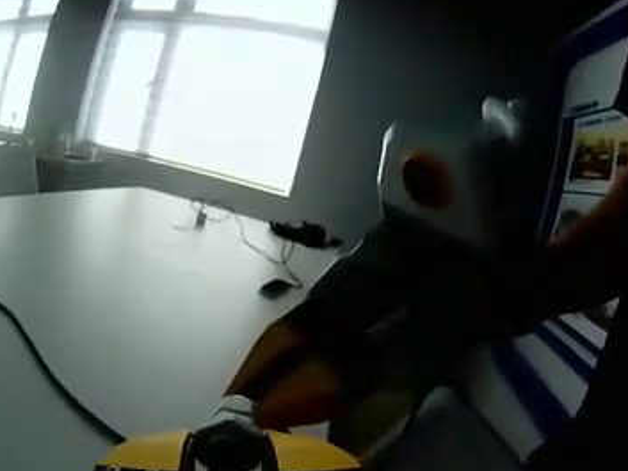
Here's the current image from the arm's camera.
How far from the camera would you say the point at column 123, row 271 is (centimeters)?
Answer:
76.1 centimeters
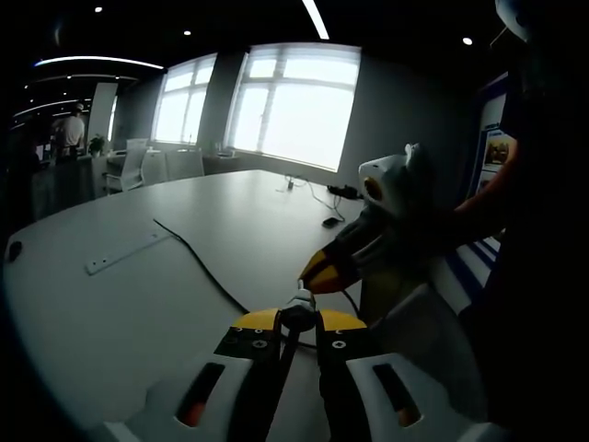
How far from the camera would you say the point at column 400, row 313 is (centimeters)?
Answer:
29.1 centimeters
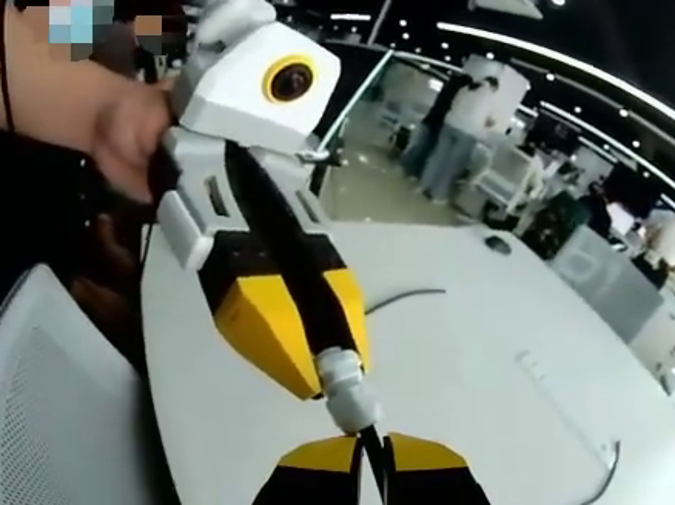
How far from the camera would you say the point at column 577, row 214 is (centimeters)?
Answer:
202.8 centimeters
